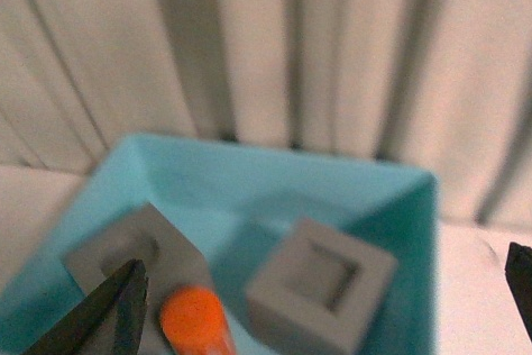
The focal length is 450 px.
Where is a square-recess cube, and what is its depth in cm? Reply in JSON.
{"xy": [314, 297], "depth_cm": 34.0}
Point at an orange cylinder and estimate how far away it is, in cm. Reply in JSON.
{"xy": [193, 319], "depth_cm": 32.6}
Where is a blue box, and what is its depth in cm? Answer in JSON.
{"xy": [235, 197], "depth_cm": 48.0}
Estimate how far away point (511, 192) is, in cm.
42.9
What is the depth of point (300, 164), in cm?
42.2
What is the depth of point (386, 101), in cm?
38.0
